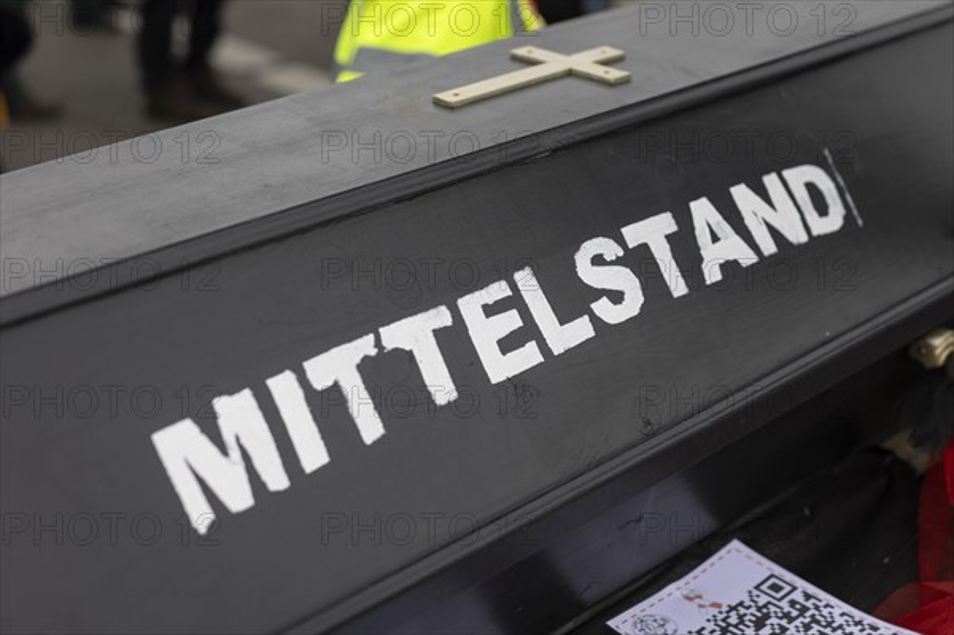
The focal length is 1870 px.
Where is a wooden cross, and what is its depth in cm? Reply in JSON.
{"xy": [539, 74], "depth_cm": 210.4}
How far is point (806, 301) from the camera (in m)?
2.04
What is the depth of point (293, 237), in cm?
178.8
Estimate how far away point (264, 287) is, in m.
1.75
